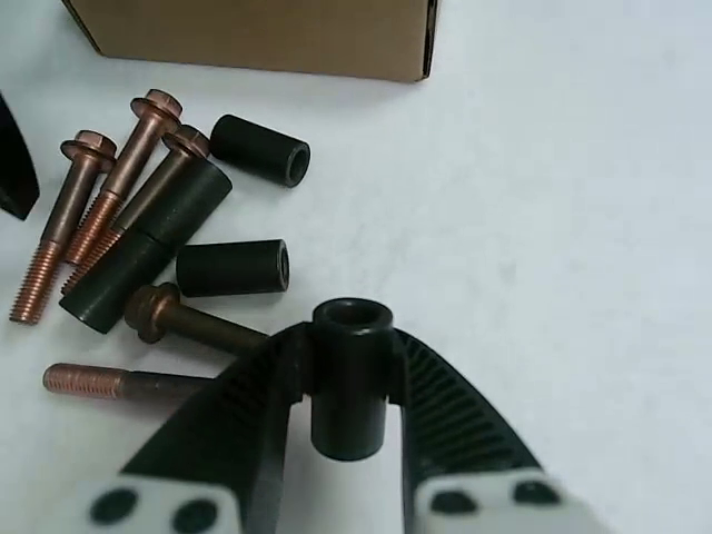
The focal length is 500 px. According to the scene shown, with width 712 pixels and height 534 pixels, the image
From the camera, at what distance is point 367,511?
0.146m

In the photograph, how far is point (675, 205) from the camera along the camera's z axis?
0.187m

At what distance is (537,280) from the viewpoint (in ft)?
0.577

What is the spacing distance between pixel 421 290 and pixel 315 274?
0.038 meters

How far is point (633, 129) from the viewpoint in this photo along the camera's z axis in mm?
202

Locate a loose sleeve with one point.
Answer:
(231, 268)

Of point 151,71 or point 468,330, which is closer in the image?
point 468,330

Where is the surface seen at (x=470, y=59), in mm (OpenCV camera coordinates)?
(46, -92, 222)

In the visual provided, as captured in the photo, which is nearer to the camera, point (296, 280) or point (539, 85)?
point (296, 280)

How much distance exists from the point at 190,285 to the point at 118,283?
0.023m

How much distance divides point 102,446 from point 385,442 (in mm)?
89

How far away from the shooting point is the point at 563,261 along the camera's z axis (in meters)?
0.179

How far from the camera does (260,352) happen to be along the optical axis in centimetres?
11.7

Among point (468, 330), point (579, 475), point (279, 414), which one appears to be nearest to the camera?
point (279, 414)

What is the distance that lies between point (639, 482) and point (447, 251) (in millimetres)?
92

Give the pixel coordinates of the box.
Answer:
(257, 39)

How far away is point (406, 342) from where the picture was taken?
0.404 feet

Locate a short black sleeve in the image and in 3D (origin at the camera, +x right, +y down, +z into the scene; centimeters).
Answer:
(350, 373), at (-0.4, 2.5, 11.8)

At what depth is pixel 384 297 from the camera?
0.576ft

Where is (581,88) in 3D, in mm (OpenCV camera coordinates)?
(90, -75, 212)
